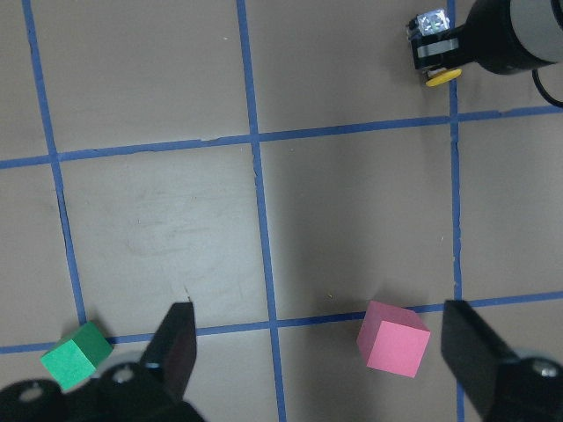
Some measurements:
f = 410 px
[request] Reading the scene right to left like a line of text, which comes first, the pink cube at pixel [393, 336] or the green cube at pixel [73, 360]? Format: JSON
[reply] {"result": "the pink cube"}
[request] Moving a pointer leftward across the image, is the pink cube at pixel [393, 336] reached after the green cube at pixel [73, 360]? Format: JSON
[reply] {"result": "no"}
